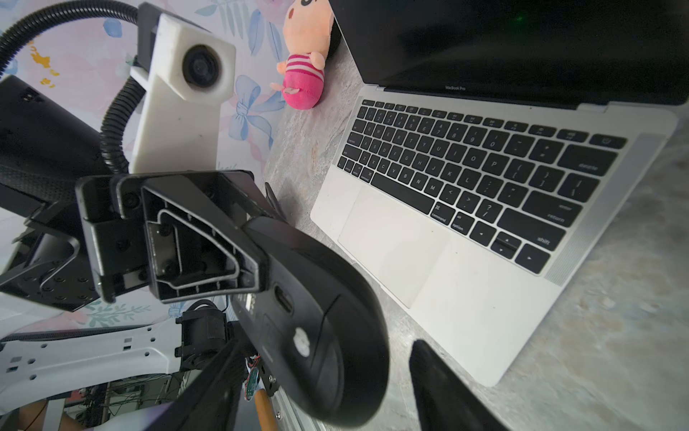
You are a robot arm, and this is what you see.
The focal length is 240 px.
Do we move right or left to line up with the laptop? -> right
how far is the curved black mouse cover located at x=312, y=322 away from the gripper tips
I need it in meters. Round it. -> 0.02
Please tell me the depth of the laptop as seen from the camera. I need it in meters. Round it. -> 0.21
